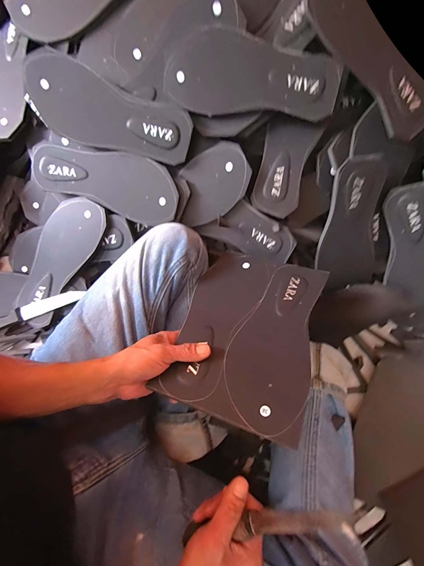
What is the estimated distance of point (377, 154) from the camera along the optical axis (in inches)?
16.26

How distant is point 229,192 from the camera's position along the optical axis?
0.452 meters

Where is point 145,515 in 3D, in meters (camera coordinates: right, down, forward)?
(-0.085, 0.299, 0.347)

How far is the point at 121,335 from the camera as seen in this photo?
391mm

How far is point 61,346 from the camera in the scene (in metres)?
0.394

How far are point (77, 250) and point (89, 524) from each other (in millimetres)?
390

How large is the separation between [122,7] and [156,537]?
28.58 inches

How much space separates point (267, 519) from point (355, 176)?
1.505 feet

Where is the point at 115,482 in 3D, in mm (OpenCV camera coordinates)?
(-126, 259, 351)

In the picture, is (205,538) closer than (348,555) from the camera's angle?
Yes

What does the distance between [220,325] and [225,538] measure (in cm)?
21.4

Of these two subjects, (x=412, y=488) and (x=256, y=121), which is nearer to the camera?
(x=256, y=121)

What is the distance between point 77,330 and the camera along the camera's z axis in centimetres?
39.6

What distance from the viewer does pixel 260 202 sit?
46.1 cm

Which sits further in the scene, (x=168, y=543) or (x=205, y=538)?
(x=168, y=543)

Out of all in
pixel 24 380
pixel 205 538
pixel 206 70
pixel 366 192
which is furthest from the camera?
pixel 366 192

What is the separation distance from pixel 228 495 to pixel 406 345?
40.5 cm

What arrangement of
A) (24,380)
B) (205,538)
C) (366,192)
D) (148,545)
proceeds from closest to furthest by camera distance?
(205,538)
(24,380)
(148,545)
(366,192)

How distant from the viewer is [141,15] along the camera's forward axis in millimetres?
388

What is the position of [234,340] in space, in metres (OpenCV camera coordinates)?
(0.029, 0.074, 0.348)

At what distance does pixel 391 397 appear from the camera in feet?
1.491

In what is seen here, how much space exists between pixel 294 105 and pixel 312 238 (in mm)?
215

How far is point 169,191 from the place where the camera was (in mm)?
445
